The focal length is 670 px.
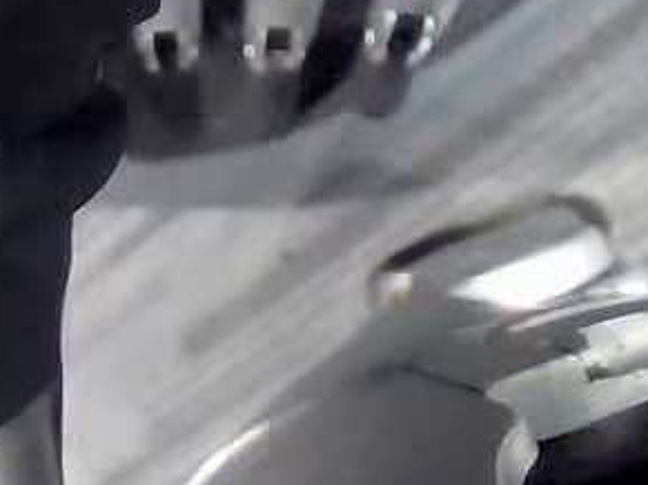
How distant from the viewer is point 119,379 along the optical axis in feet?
2.441

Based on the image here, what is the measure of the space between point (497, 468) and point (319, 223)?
0.534 m

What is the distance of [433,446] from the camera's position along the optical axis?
144mm

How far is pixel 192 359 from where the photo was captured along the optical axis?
2.369 ft

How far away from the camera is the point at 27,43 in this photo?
2.96 inches

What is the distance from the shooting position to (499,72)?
61.3 cm

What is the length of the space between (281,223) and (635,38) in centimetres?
35.4

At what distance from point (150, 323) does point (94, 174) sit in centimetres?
66.9

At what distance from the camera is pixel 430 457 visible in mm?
139

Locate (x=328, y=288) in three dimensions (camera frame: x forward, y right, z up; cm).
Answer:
(67.9, 0.2, -4.4)

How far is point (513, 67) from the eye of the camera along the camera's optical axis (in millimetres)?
610

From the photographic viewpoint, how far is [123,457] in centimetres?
76.6

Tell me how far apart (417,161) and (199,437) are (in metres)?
0.378

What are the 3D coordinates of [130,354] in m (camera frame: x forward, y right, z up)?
(0.735, -0.215, -0.123)

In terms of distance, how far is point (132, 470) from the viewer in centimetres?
76.8

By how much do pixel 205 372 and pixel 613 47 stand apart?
1.645 ft

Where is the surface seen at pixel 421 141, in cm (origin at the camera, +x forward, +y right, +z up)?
(63.4, 8.9, 9.6)
